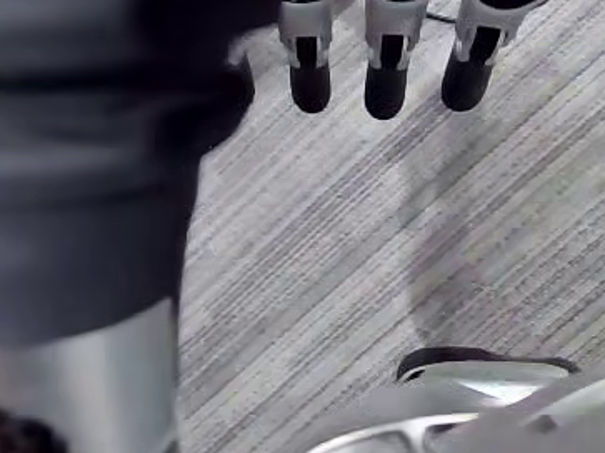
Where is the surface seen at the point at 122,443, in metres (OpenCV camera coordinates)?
(-0.027, 0.032, 0.078)

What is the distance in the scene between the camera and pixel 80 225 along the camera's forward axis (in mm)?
61

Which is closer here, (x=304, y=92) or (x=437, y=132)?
(x=304, y=92)

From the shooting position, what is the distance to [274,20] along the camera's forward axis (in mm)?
63

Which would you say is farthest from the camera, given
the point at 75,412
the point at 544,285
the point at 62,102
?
the point at 544,285

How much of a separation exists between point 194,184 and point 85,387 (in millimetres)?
32

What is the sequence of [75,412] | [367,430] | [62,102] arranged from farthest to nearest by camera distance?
[367,430], [75,412], [62,102]

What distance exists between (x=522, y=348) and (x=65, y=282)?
0.526 meters

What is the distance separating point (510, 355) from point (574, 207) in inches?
6.40

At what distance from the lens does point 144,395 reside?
7.6 cm

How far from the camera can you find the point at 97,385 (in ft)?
0.238

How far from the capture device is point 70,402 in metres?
0.073

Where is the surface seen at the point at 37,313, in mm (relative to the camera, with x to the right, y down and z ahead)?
(-34, 11, 66)

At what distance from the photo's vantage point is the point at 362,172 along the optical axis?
0.566m

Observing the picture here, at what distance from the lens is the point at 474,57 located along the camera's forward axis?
155mm

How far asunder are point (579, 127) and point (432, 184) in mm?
157

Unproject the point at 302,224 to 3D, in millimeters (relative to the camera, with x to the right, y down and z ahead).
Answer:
(0, -4, 575)

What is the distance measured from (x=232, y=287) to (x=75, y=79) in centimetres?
54.3

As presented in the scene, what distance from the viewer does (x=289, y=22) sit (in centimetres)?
13.6

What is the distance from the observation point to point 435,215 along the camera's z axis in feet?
1.783

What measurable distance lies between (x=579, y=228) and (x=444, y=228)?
130 mm

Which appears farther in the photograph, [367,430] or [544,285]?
[544,285]

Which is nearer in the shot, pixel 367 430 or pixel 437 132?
pixel 367 430
